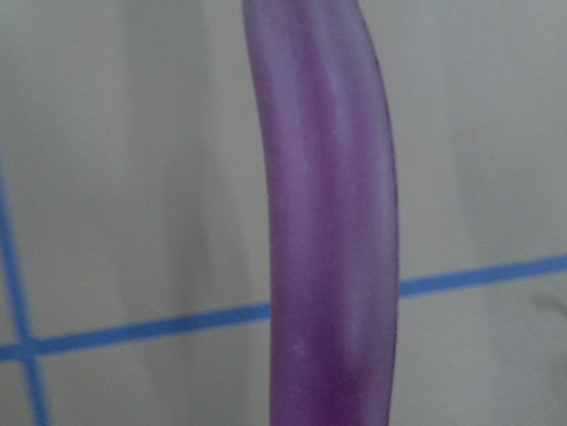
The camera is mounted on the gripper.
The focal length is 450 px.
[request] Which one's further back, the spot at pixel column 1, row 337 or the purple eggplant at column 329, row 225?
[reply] the spot at pixel column 1, row 337
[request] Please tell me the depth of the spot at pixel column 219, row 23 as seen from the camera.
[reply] 26.8 centimetres
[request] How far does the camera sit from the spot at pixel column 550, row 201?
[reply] 27.5 centimetres
